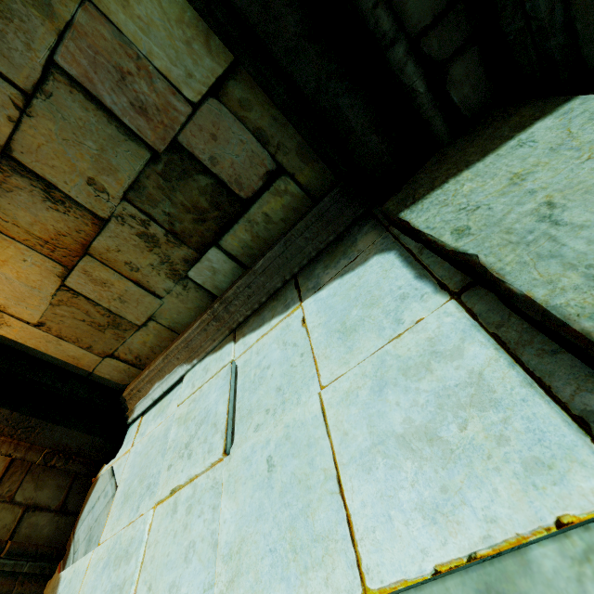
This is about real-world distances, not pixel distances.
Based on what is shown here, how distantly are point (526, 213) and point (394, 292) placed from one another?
663 mm

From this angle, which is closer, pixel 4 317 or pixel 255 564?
pixel 255 564

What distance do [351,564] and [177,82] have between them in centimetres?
266

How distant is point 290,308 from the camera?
91.2 inches

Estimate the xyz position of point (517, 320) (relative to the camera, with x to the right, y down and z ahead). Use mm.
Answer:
(811, 87, 1093)

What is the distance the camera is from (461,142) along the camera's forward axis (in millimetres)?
1665

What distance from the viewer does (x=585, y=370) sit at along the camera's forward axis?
882 mm

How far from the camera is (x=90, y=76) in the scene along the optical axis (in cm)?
186

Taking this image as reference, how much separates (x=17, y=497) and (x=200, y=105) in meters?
3.80

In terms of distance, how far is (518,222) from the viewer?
3.69ft

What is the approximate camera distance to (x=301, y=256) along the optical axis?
2482 mm

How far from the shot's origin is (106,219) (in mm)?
2357

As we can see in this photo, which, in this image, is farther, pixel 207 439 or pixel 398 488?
pixel 207 439

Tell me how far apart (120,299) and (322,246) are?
195 cm

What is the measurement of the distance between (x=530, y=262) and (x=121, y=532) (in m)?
3.02

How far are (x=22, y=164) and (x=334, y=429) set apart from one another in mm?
2692

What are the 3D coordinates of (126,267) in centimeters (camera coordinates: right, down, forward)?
(-150, -26, 261)

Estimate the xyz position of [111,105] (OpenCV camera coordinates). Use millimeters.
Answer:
(-1220, -1263, 1957)

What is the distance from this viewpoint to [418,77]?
5.02 ft

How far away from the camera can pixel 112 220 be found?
2367 mm

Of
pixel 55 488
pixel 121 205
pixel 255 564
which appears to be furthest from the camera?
pixel 55 488

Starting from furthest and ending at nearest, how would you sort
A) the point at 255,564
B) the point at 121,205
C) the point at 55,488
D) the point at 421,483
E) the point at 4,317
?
the point at 55,488 > the point at 4,317 > the point at 121,205 > the point at 255,564 > the point at 421,483

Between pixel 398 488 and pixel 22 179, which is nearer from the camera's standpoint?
pixel 398 488
